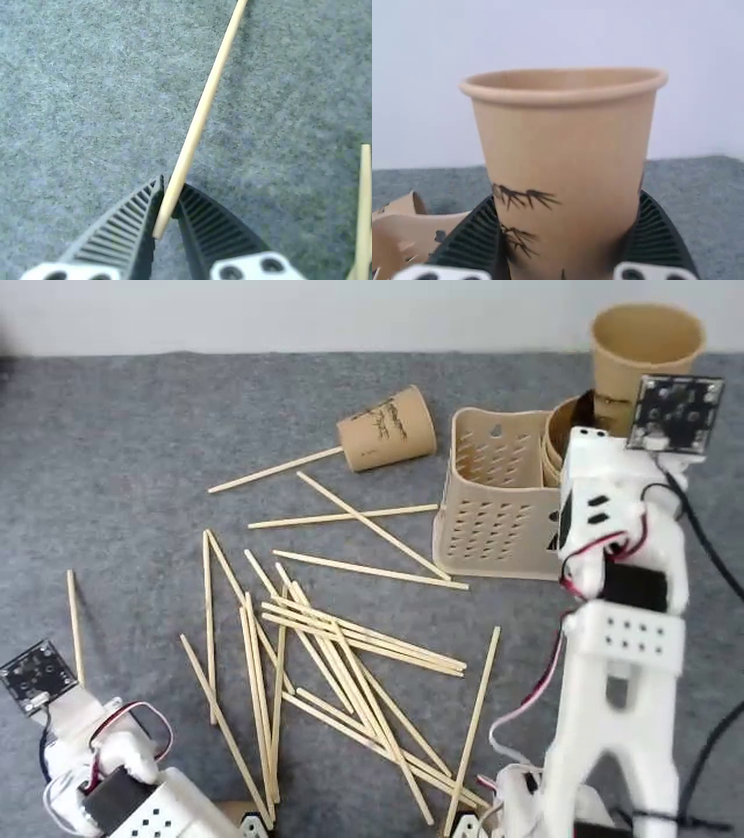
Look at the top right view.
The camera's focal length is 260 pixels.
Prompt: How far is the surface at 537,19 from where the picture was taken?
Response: approximately 12.9 inches

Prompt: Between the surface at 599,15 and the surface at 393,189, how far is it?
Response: approximately 14.7 inches

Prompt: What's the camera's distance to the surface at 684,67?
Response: approximately 15.7 inches

